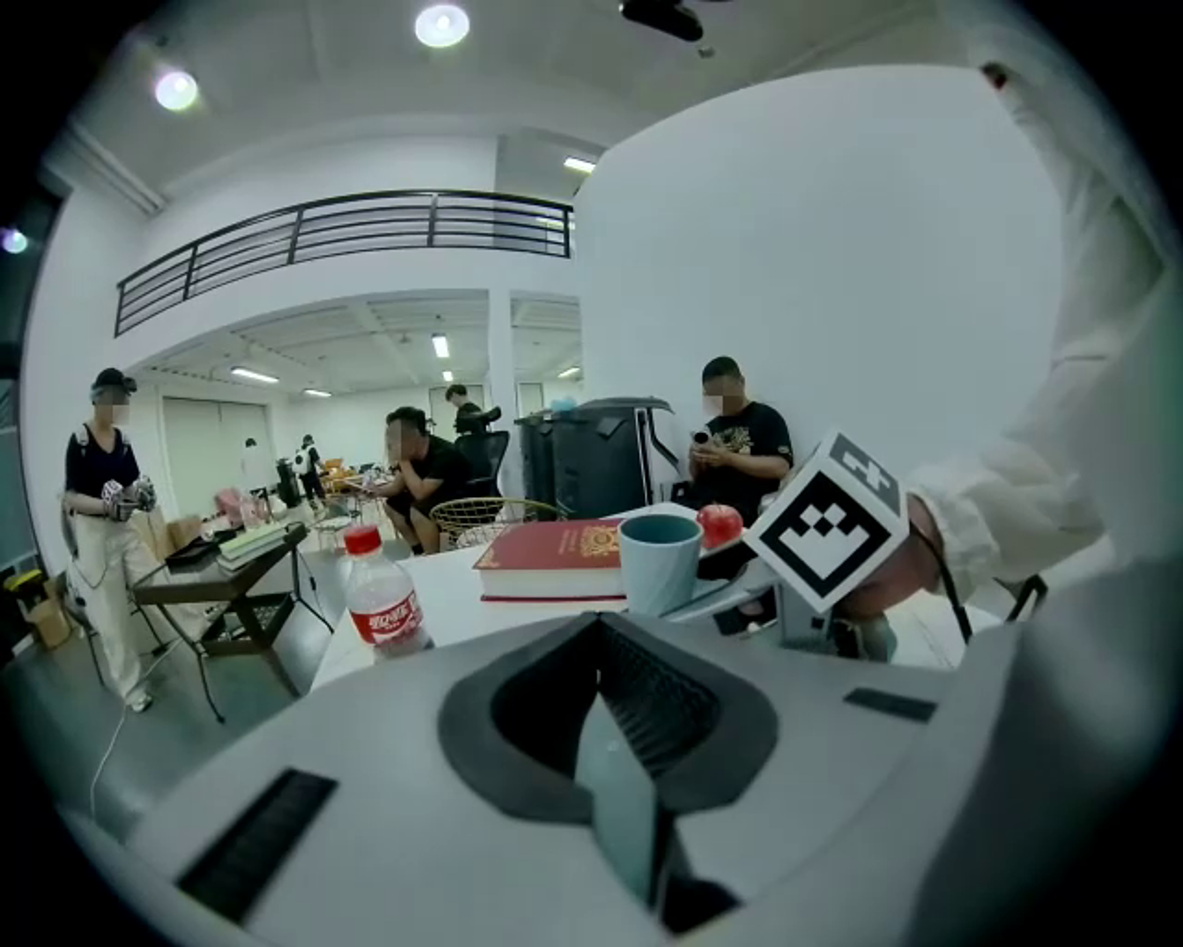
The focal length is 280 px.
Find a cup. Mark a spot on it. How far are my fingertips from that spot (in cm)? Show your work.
Where the fingertips would meet: at (612, 602), depth ≈ 11.0 cm
Cup: at (660, 561), depth ≈ 22.4 cm
Ahead = object depth - fingertip depth = 22.4 - 11.0 = 11.4 cm
Right of the fingertips ≈ 4.9 cm
Down from the fingertips ≈ 2.0 cm
Distance = sqrt(ahead^2 + right^2 + down^2) = sqrt(11.4^2 + 4.9^2 + 2.0^2) = 12.6 cm
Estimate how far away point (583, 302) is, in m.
2.69
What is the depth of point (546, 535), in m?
0.45
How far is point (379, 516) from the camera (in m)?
3.98
